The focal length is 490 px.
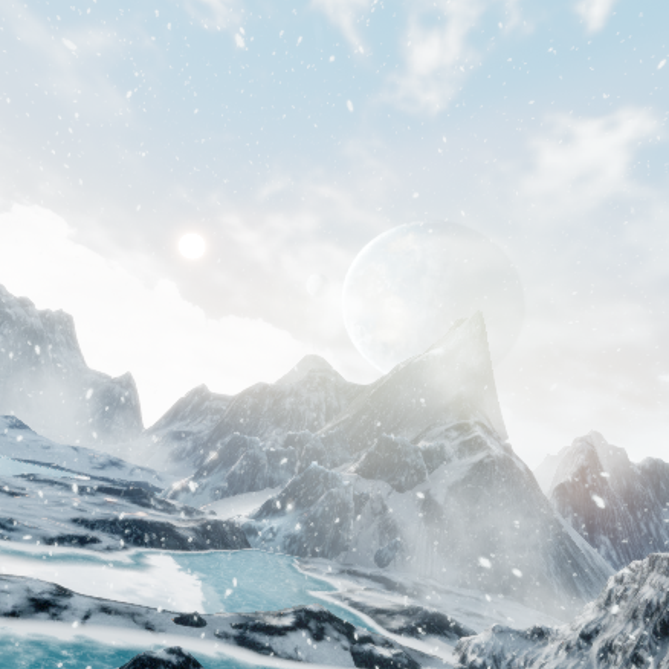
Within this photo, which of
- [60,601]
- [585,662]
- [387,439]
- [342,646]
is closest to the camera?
[60,601]

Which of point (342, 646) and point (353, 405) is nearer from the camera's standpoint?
point (342, 646)

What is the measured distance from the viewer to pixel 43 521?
21.8 m

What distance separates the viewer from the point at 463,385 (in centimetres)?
5971

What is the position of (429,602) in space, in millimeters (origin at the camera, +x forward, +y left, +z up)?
(25319, -4949, -13804)

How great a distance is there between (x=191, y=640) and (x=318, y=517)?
23115mm

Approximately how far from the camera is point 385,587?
26.2 m

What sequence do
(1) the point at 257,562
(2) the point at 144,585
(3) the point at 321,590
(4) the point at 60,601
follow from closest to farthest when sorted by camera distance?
1. (4) the point at 60,601
2. (2) the point at 144,585
3. (3) the point at 321,590
4. (1) the point at 257,562

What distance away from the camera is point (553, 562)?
35.8 m

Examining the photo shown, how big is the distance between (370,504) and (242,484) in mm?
13499

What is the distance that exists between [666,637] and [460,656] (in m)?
6.07

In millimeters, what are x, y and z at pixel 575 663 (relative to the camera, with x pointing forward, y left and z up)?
(14846, -7294, -10000)

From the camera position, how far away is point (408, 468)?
138 ft

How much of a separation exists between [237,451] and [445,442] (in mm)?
20805

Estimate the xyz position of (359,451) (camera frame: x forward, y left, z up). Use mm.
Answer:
(56404, -3056, -13669)

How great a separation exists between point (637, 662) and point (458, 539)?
22.8 m

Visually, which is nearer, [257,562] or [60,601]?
[60,601]

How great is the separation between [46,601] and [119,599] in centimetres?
370

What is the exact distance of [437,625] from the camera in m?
18.5

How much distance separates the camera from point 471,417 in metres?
54.1

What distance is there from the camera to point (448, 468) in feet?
146

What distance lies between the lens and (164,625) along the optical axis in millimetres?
12278
